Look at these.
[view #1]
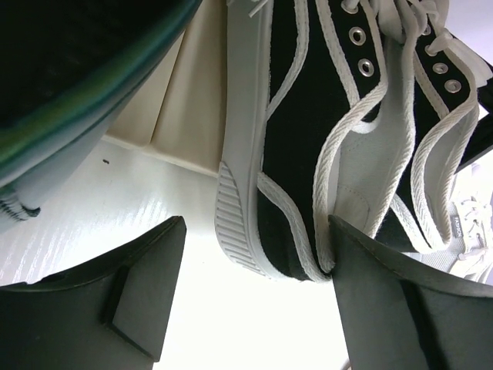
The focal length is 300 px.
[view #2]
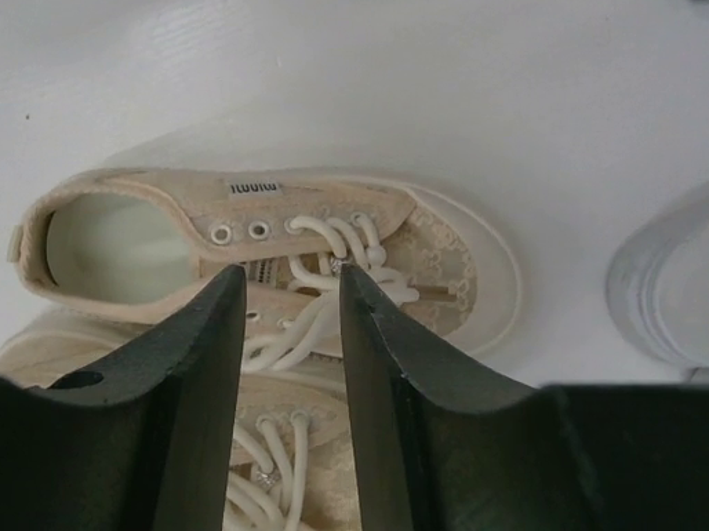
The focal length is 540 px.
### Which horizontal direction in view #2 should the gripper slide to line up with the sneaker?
Left.

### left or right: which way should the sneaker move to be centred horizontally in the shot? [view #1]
Left.

